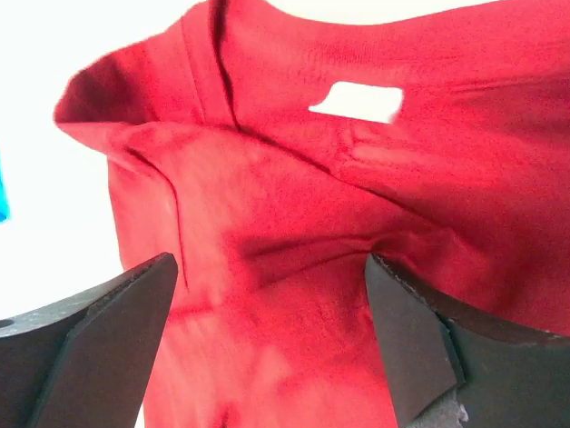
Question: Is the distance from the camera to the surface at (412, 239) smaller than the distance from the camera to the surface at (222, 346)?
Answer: yep

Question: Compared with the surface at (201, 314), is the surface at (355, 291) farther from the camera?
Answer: nope

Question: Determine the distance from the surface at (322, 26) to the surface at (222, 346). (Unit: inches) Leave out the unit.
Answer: 6.6

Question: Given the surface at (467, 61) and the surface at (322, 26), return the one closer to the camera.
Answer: surface at (467, 61)

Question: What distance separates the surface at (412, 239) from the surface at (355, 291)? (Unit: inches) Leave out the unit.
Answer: 1.4

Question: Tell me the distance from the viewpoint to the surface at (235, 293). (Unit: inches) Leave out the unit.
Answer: 7.3

